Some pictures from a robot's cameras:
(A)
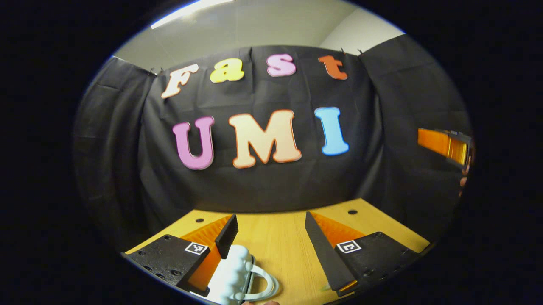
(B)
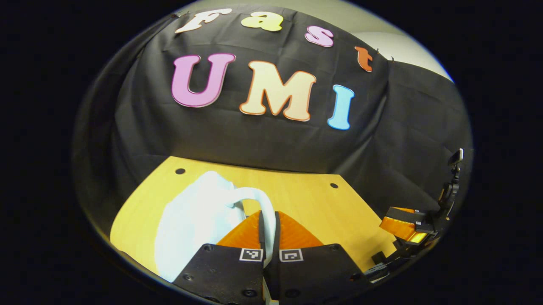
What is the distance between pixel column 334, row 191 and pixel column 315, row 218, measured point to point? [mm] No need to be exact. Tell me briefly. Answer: Close to 251 millimetres.
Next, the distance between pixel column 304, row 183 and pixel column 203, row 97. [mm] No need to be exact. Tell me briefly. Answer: About 681 millimetres.
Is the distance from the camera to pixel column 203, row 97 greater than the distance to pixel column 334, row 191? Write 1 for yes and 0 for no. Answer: 0
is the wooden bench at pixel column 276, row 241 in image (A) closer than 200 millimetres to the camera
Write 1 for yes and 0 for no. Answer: 0
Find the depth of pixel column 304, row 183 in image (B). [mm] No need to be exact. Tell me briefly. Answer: Around 677 millimetres.
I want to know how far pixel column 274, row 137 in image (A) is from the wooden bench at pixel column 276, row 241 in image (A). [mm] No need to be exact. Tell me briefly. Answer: They're about 530 millimetres apart.
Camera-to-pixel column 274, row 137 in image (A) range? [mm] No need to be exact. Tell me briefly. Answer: Estimated at 654 millimetres.
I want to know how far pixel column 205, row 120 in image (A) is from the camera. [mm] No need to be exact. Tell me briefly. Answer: About 629 millimetres from the camera.
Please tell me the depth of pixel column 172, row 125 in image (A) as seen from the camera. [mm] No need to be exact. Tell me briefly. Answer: Roughly 655 millimetres from the viewpoint.
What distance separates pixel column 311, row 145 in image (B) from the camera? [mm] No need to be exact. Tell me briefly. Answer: It's roughly 708 millimetres from the lens.
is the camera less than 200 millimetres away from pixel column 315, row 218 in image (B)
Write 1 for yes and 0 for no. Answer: 0
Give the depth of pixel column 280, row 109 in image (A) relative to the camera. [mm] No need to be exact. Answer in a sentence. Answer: The camera is 670 millimetres from pixel column 280, row 109 in image (A).
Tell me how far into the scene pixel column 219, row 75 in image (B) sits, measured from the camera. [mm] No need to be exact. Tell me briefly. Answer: About 448 millimetres.
